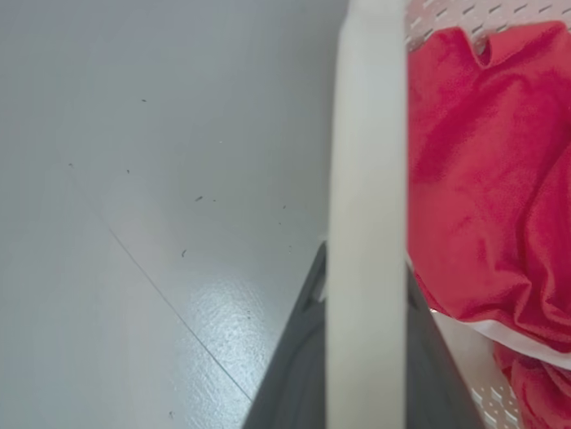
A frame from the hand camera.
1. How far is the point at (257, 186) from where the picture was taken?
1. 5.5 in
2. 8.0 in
2.
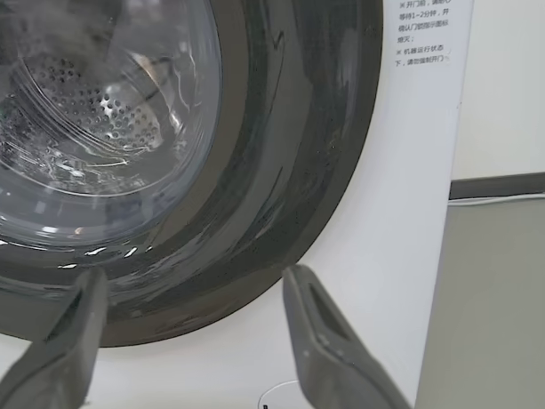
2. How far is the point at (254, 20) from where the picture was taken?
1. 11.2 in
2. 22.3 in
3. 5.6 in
1.
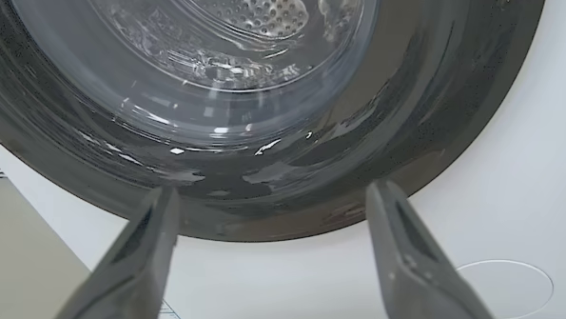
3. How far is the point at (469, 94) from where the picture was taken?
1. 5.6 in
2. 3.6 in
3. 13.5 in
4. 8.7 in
3.
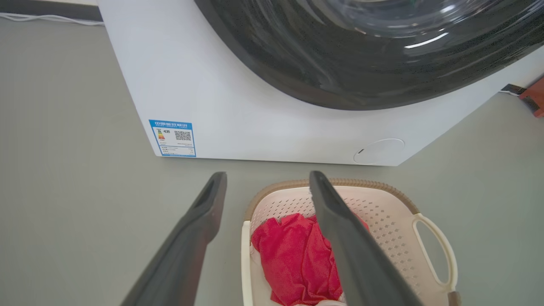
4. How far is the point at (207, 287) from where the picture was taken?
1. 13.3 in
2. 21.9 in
1.
